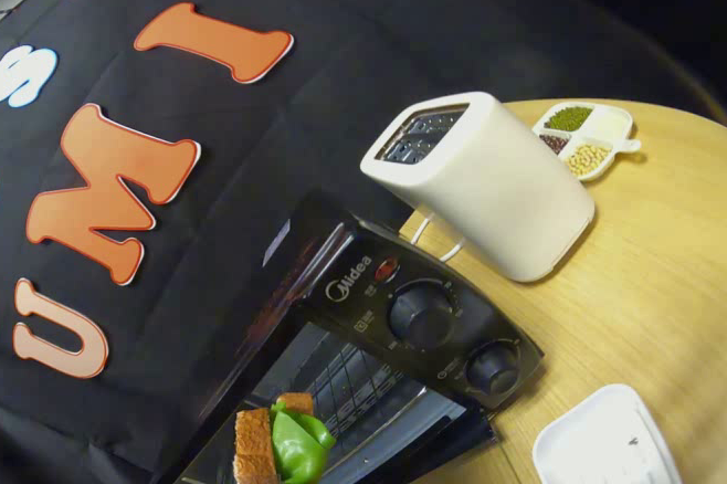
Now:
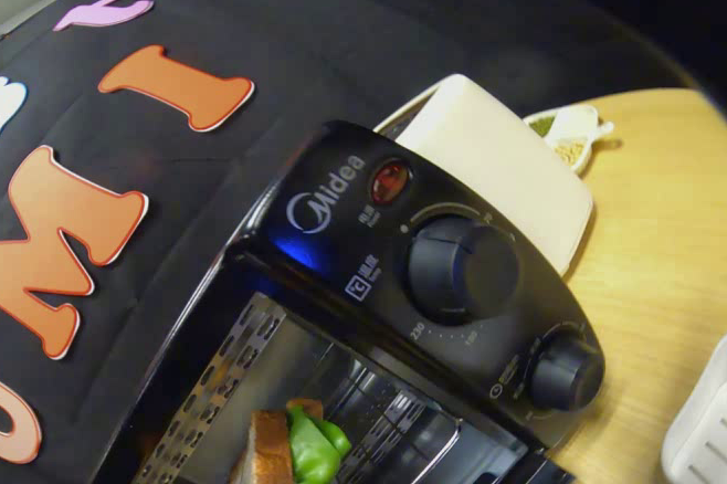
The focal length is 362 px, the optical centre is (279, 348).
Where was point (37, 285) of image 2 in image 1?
[101, 224]
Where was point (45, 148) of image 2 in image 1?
[91, 105]
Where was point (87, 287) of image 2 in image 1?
[149, 223]
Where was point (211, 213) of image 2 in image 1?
[261, 153]
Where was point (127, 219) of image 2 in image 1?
[182, 164]
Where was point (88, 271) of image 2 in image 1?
[149, 209]
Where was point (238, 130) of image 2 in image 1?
[280, 81]
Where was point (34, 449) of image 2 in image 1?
[101, 363]
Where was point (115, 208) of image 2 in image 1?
[169, 155]
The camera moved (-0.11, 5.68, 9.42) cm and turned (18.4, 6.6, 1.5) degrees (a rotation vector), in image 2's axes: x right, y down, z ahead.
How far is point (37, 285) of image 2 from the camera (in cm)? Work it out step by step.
In image 1: (101, 224)
Lens distortion: too large to triangulate
Depth ≈ 51.2 cm
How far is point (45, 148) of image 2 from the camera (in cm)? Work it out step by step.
In image 1: (91, 105)
Lens distortion: too large to triangulate
Depth ≈ 44.0 cm
